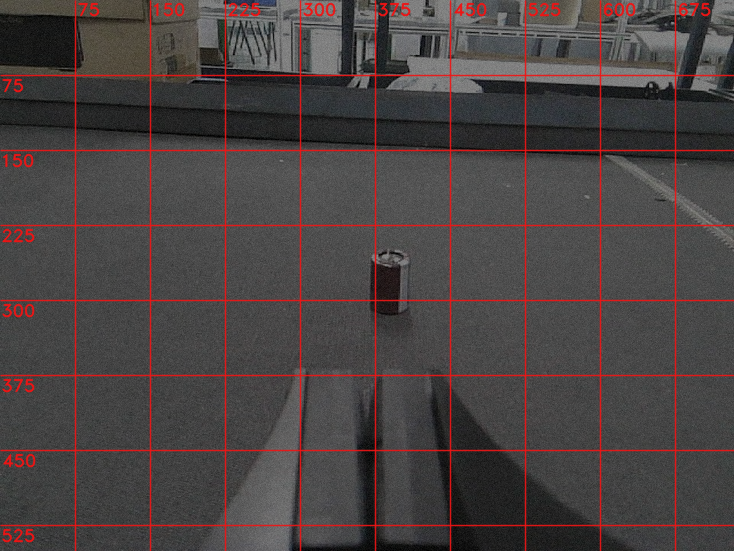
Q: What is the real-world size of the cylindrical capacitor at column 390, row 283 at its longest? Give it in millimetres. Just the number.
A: 49
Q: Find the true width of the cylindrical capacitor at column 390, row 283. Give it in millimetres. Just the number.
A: 29
